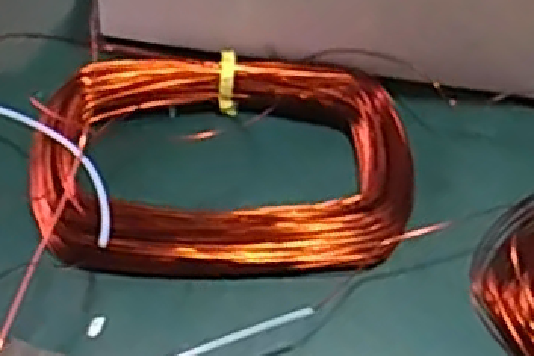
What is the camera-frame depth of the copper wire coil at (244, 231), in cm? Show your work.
Edge pixels: (29, 160), (415, 174)
True size parallel to the image plane ~ 18.1 cm
Size in pixels = sqrt((415 - 29)**2 + (174 - 160)**2) = 386 px
Focal length ~ 870 px
Depth = focal length * true size / size in pixels = 870 * 18.1 / 386 = 40.8 cm
